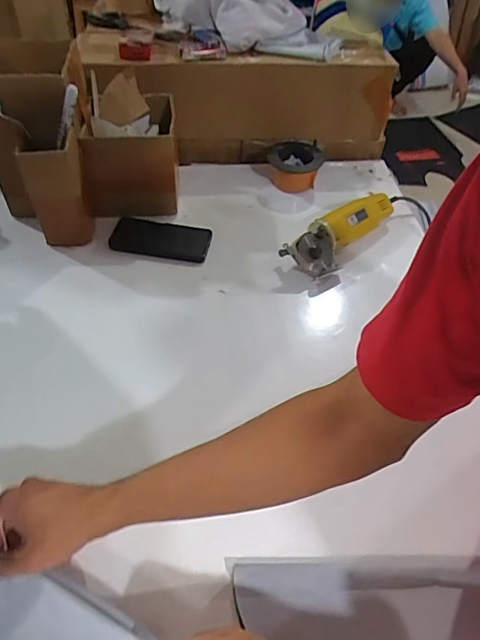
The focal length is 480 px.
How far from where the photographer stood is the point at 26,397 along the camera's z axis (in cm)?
63.3

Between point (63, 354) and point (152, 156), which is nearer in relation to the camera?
point (63, 354)

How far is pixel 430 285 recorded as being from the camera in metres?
0.354

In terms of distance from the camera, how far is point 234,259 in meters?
0.809

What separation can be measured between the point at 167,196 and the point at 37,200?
0.243 m

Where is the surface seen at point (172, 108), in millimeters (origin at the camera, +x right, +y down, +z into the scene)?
(-117, -369, 843)

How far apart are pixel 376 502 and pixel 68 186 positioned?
2.148 ft

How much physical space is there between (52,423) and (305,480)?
1.199 ft

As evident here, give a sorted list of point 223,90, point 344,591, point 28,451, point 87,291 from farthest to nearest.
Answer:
point 223,90 > point 87,291 > point 28,451 > point 344,591

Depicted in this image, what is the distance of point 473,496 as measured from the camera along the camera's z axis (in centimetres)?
57.1

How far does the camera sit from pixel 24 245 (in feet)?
2.693

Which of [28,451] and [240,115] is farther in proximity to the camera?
[240,115]

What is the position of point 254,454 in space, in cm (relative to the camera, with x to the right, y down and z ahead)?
(1.3, 11.9, 42.8)

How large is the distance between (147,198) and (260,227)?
230 millimetres

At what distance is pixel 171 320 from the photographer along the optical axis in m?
0.727

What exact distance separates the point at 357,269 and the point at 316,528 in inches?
16.70

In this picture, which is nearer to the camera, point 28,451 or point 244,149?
point 28,451

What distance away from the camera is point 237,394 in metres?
0.662

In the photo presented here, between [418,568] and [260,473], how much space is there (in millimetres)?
221

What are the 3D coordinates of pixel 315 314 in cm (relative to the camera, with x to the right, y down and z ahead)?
(11.8, -0.9, 75.3)

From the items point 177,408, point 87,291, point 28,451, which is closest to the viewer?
point 28,451

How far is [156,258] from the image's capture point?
794 millimetres

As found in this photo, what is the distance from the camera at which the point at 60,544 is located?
0.413 m
